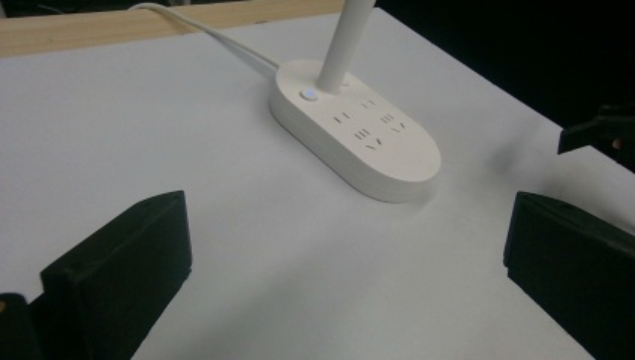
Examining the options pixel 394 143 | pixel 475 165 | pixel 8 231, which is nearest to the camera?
pixel 8 231

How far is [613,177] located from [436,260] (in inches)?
14.40

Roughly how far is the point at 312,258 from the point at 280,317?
0.05 meters

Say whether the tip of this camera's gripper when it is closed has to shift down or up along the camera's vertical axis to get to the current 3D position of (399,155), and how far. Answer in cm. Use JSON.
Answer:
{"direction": "up", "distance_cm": 2.9}

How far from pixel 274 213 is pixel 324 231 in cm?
3.9

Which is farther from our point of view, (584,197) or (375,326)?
(584,197)

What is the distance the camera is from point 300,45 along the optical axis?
416 mm

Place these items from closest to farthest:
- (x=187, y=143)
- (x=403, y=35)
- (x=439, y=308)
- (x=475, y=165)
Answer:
(x=439, y=308)
(x=187, y=143)
(x=475, y=165)
(x=403, y=35)

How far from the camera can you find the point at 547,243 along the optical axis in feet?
0.24

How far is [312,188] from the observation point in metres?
0.27

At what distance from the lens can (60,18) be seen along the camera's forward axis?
338 millimetres

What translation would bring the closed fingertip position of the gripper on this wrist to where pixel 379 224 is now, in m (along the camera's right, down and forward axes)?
(0.041, 0.028, 0.151)

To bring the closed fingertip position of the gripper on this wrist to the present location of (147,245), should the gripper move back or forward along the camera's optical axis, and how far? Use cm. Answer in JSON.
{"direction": "back", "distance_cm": 4.6}

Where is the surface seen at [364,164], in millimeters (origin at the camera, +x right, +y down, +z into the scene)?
(37, -13, 260)

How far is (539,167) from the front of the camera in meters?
0.40

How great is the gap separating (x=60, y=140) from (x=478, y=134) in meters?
0.42

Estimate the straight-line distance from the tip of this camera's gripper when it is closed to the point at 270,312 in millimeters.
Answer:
115

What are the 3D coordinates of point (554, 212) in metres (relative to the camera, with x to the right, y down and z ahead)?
(0.055, 0.007, 0.075)

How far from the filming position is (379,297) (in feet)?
0.73

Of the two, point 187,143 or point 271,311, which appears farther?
point 187,143

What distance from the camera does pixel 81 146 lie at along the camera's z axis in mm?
228

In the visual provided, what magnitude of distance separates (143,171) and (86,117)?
0.07 metres

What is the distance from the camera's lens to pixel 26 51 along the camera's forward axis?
0.29m

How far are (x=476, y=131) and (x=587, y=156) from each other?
190mm

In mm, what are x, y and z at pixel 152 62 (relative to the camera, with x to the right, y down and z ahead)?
(-158, -113, 309)

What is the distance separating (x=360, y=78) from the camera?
1.336 feet
